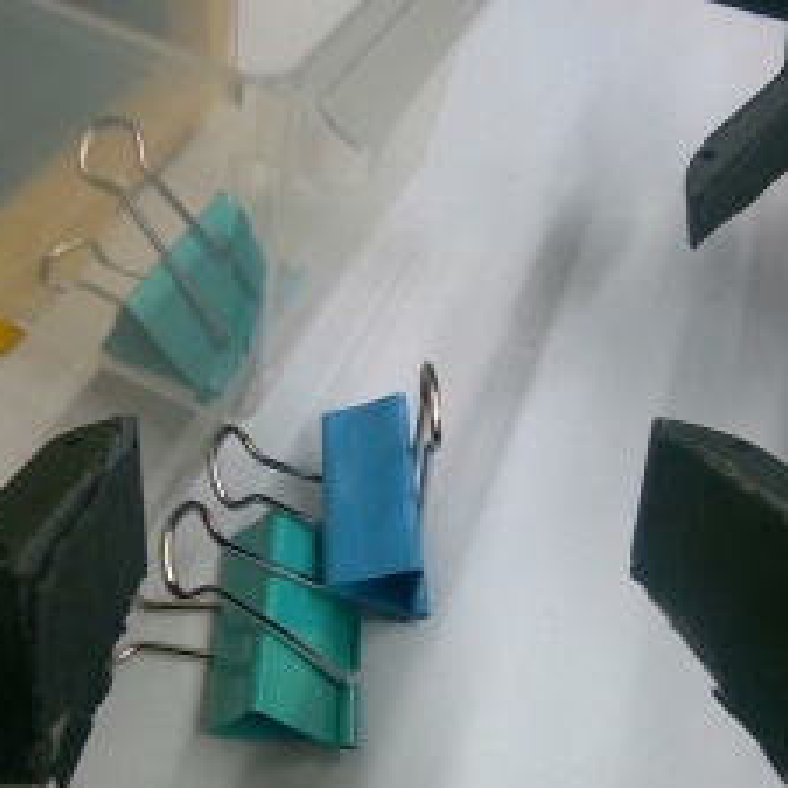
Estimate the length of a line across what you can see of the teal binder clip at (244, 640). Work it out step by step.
Real size ~ 4.3 cm
Edge pixels: (231, 737), (261, 518)
Size in pixels = sqrt((261 - 231)**2 + (737 - 518)**2) = 221 px
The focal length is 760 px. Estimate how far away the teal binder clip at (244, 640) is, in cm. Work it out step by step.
Distance from the camera = focal length * real size / size in pixels = 760 * 4.3 / 221 = 14.8 cm
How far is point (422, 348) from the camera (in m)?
0.22
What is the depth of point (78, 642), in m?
0.08
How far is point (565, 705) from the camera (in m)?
0.16
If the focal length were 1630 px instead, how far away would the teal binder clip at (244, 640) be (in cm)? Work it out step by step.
Distance from the camera = focal length * real size / size in pixels = 1630 * 4.3 / 221 = 31.7 cm
